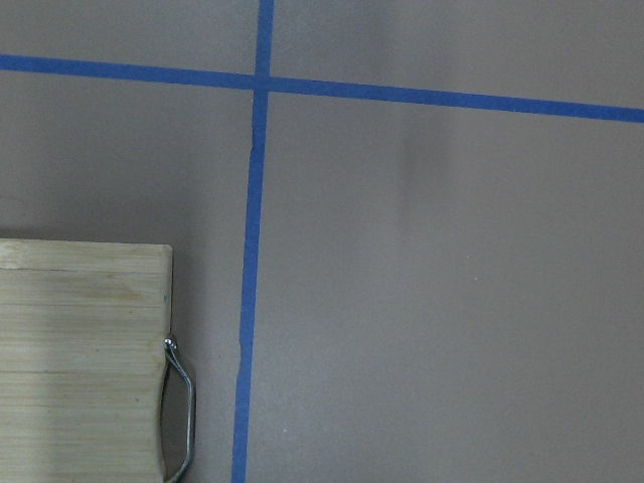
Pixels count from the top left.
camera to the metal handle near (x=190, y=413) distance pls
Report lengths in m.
0.334 m.
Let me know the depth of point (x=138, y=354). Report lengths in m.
0.312 m.
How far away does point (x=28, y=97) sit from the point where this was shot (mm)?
315 mm.
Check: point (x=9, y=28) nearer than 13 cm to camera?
No.
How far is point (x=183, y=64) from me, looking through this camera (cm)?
32.3 cm.
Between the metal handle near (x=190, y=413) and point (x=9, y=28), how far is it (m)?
0.292 m.
